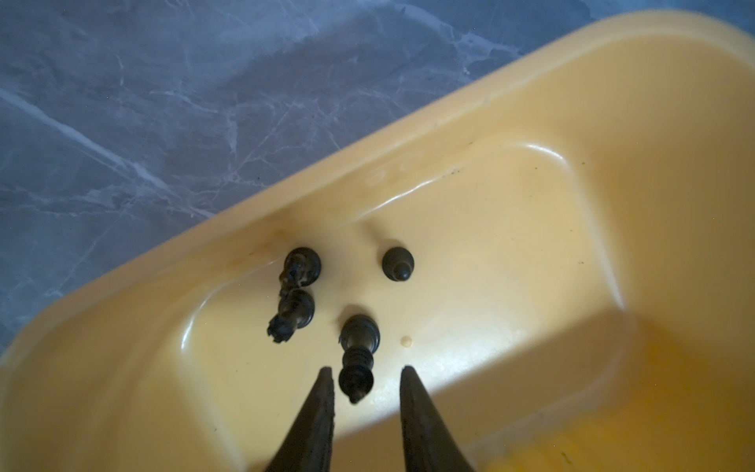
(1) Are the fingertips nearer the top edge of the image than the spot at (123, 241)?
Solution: No.
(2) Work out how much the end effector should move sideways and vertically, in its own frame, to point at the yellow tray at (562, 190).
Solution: 0.096 m right, 0.046 m up.
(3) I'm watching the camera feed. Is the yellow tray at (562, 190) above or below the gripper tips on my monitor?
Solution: Above.
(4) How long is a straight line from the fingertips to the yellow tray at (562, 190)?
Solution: 0.123 m.
